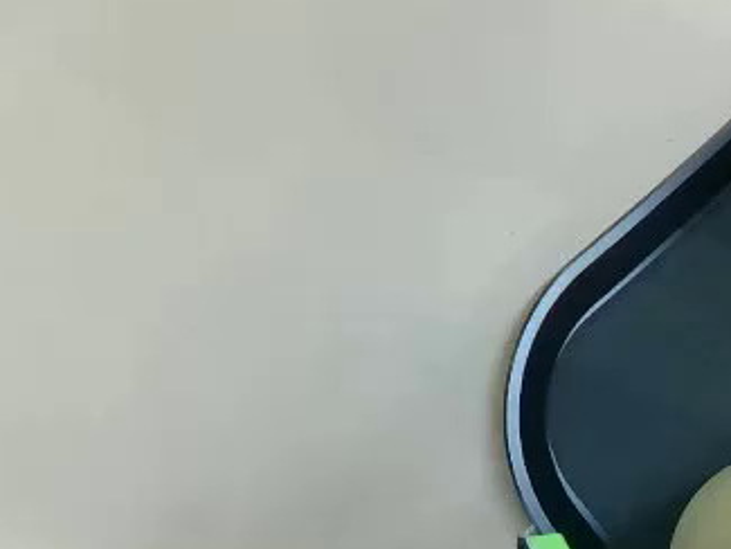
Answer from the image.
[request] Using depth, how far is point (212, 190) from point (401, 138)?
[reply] Best guess: 6.3 cm.
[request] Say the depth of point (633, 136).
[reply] 25.9 cm from the camera.
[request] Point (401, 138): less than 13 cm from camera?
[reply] no
